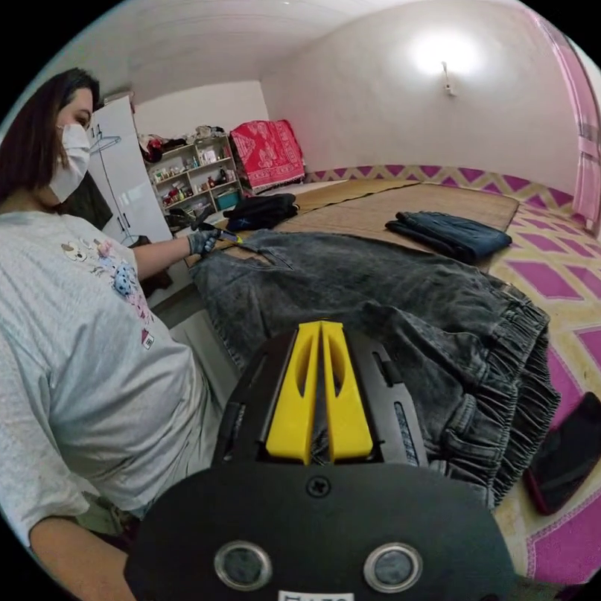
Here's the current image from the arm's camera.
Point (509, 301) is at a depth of 0.272 meters.
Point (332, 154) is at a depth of 2.602 meters.
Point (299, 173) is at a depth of 3.120 meters.
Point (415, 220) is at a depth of 0.607 meters.
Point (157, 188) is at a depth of 2.455 meters.
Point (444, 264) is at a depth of 0.424 meters.
